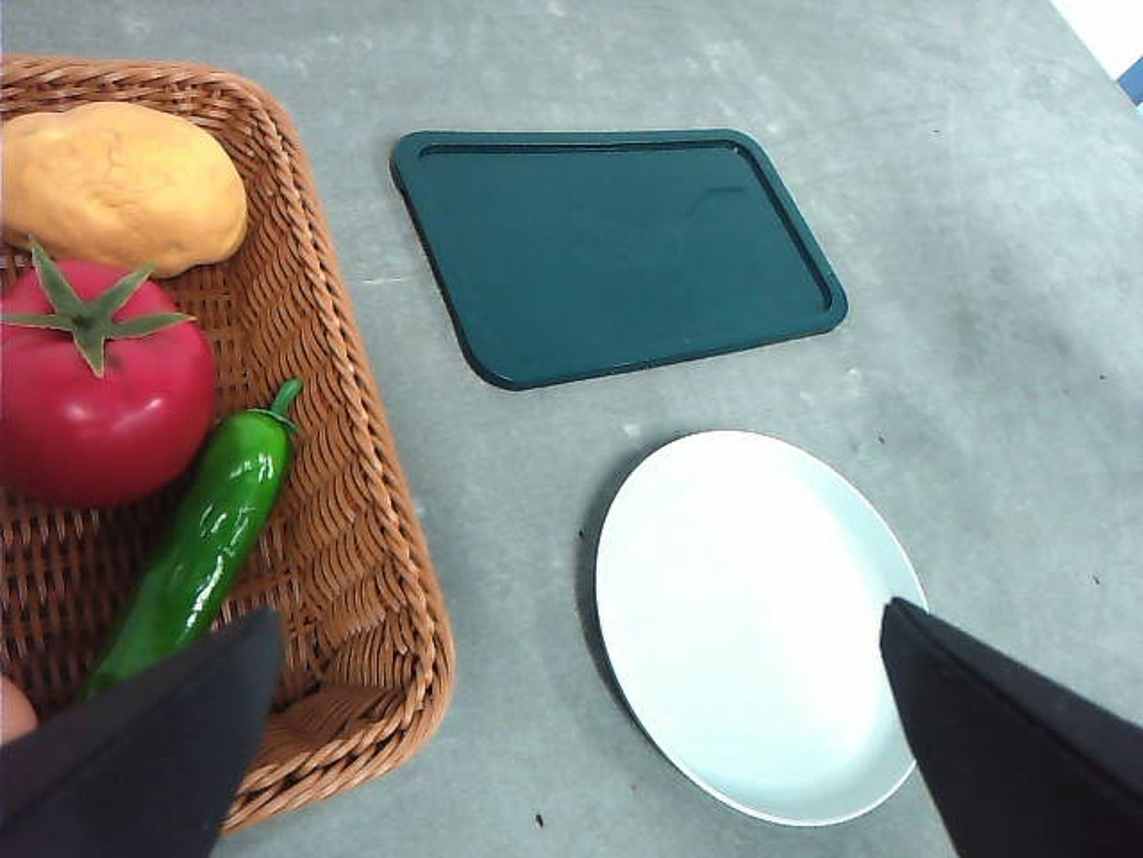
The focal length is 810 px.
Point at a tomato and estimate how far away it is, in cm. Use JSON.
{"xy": [90, 438], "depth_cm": 24.5}
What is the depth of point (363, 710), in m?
0.27
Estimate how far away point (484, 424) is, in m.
0.39
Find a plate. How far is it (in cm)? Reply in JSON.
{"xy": [747, 571], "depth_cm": 40.9}
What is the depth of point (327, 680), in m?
0.30
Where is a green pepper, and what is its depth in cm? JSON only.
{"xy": [224, 510], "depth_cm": 29.1}
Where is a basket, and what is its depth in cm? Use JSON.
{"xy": [343, 567], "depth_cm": 30.1}
